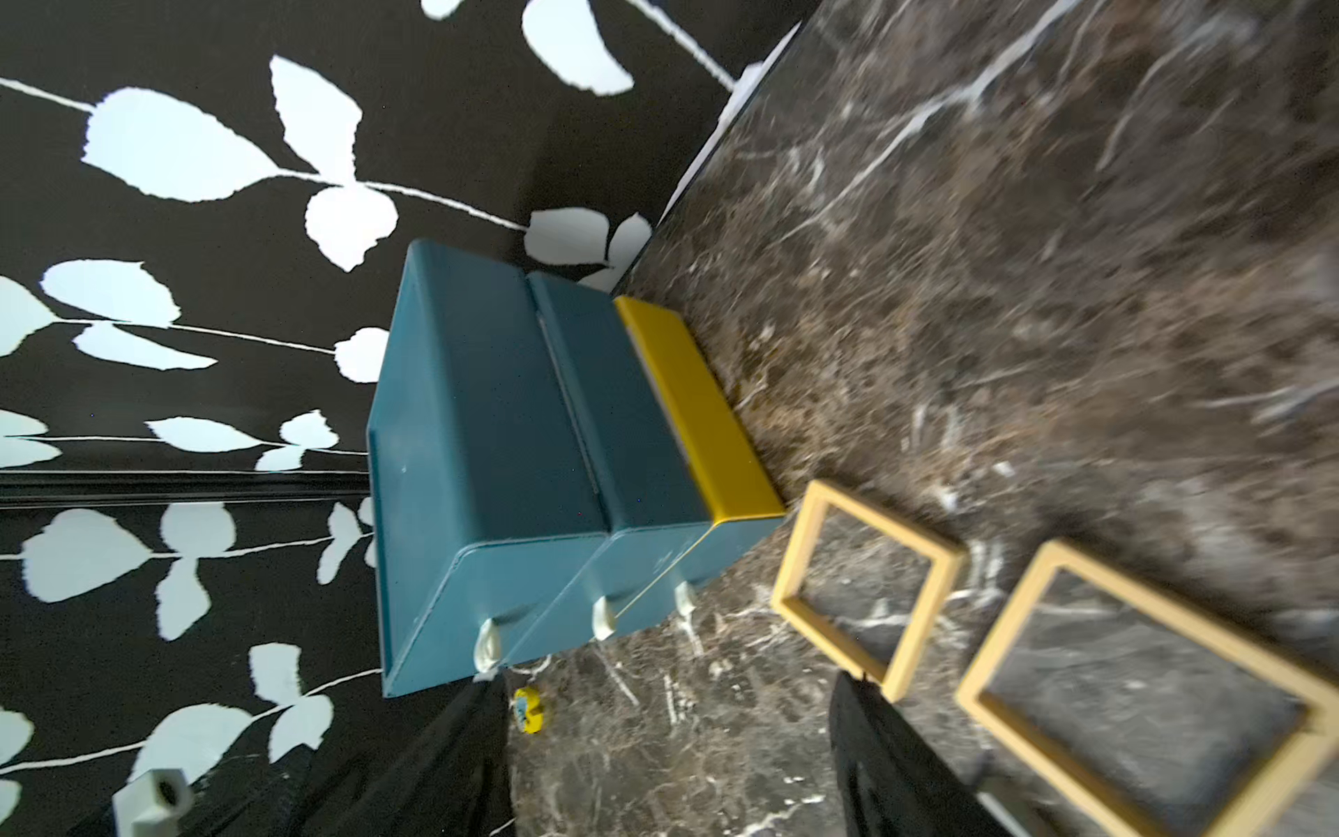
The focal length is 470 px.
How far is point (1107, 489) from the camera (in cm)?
21.0
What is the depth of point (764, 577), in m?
0.352
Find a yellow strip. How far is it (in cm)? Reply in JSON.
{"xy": [732, 483], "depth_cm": 31.5}
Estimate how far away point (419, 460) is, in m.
0.250
